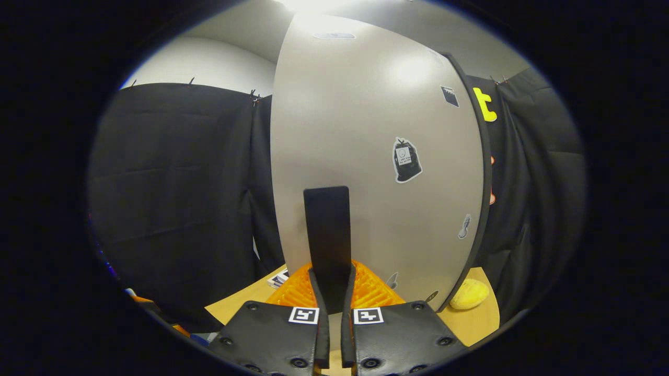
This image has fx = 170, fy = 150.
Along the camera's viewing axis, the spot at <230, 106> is 97 centimeters out.
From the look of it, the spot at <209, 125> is 92 centimeters from the camera.
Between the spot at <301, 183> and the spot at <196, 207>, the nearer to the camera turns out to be the spot at <301, 183>.
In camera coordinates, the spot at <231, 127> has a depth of 101 centimeters.
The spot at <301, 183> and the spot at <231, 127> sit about 128 centimeters from each other.
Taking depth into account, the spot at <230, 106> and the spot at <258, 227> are 108 centimeters apart.
